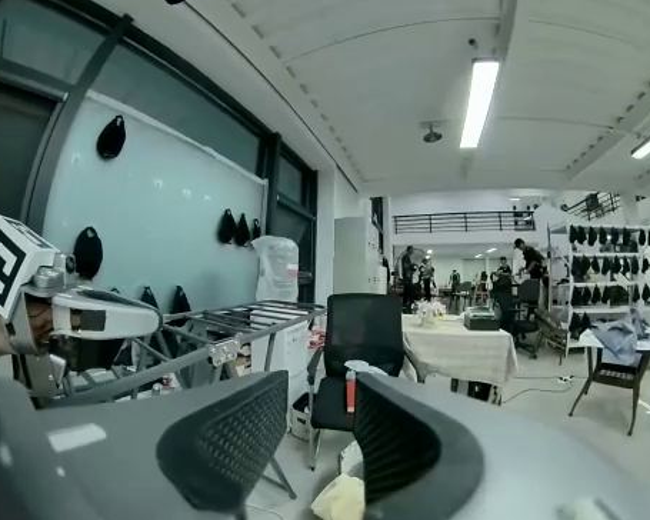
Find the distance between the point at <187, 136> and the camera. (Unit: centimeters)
Roughly 132 cm from the viewpoint.
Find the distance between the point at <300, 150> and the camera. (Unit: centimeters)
Roughly 246 cm from the viewpoint.
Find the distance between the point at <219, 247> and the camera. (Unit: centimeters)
Roughly 156 cm from the viewpoint.
